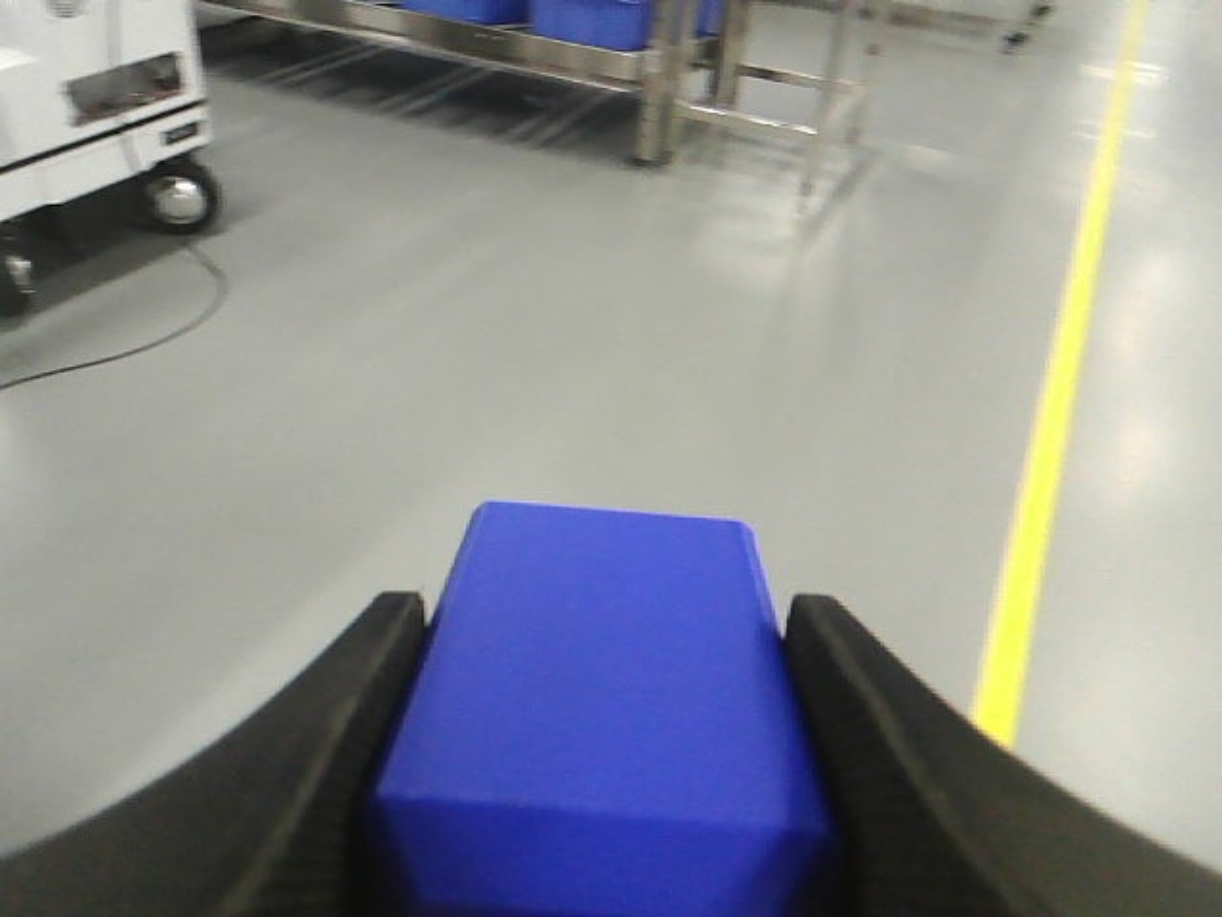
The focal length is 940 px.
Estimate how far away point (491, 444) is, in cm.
182.5
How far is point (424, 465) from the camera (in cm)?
176.0
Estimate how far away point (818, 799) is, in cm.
9.2
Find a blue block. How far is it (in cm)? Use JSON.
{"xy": [600, 755], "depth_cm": 9.5}
